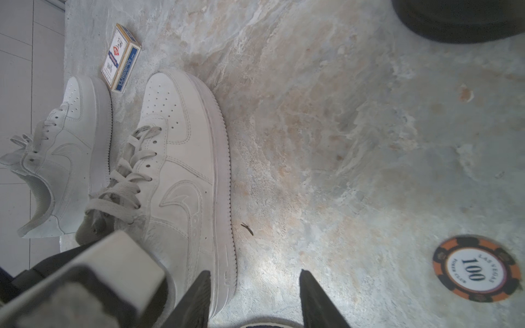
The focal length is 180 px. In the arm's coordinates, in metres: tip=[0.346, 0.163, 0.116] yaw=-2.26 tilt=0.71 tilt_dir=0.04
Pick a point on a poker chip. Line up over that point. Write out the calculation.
Poker chip: pixel (469, 267)
Going straight down, the gripper lands at: (305, 233)
Offset right in the image ~ 0.112 m
Offset up in the image ~ -0.006 m
Image right, in the arm's axes = (cos(yaw), sin(yaw)) = (cos(-2.26), sin(-2.26)) = (-0.636, -0.772)
Image up, in the arm's axes = (-sin(yaw), cos(yaw)) = (0.772, -0.636)
Move = offset right * image right + offset up * image up = 0.112 * (-0.636, -0.772) + (-0.006) * (0.772, -0.636) = (-0.076, -0.083) m
New position = tip + move = (0.346, 0.163) + (-0.076, -0.083) = (0.270, 0.080) m
Distance to move = sqrt((-0.076)**2 + (-0.083)**2) = 0.113 m
Lined up to begin with (within 0.02 m)? 0.113 >= 0.02, so no
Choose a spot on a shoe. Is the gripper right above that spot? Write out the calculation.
Shoe: pixel (61, 161)
Going straight down, the gripper lands at: (305, 233)
Offset right in the image ~ -0.380 m
Offset up in the image ~ 0.076 m
Image right, in the arm's axes = (cos(yaw), sin(yaw)) = (cos(-2.26), sin(-2.26)) = (-0.636, -0.772)
Image up, in the arm's axes = (-sin(yaw), cos(yaw)) = (0.772, -0.636)
Move = offset right * image right + offset up * image up = -0.380 * (-0.636, -0.772) + 0.076 * (0.772, -0.636) = (0.300, 0.245) m
New position = tip + move = (0.346, 0.163) + (0.300, 0.245) = (0.646, 0.408) m
Distance to move = sqrt(0.300**2 + 0.245**2) = 0.387 m
Lined up (within 0.02 m)? 0.387 >= 0.02, so no
